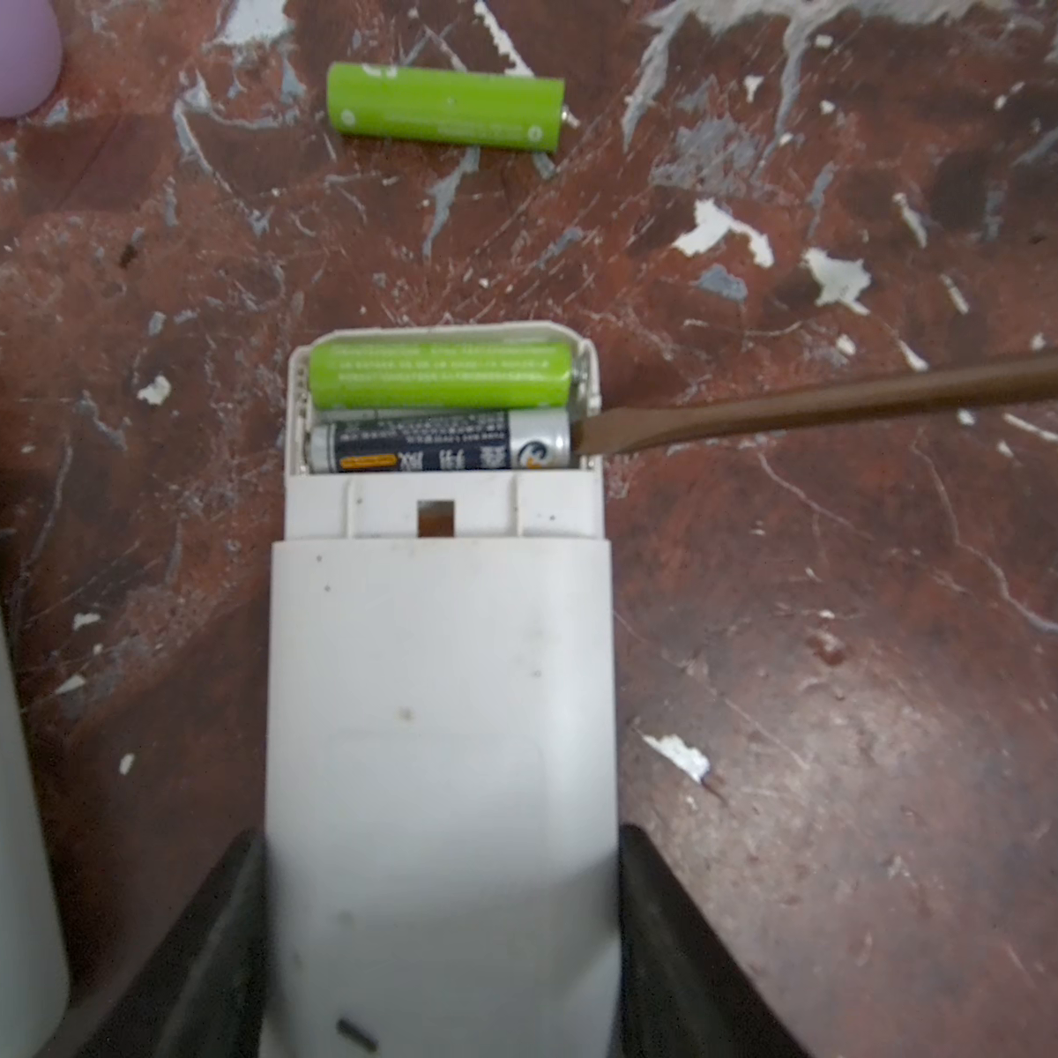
<question>In the real world, how long is the lime-green battery at (383,100) in m? Roughly is fine.</question>
<answer>0.04 metres</answer>
